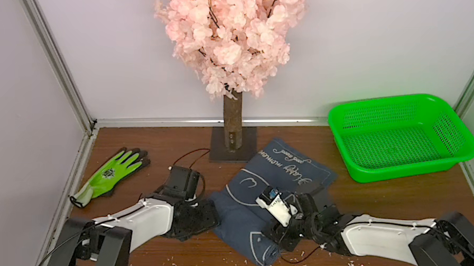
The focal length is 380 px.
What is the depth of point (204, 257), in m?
0.942
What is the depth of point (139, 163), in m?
1.114
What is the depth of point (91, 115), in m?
1.267
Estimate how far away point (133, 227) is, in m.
0.571
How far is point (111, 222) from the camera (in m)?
0.555
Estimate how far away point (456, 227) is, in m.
0.529
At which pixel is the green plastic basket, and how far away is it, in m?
(403, 136), 1.186 m
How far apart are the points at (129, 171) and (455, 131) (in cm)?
94.8
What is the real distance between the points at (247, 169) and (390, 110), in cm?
48.5
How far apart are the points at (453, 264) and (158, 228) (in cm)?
46.0
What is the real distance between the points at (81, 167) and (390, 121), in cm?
96.8
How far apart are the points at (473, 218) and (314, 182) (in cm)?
53.3
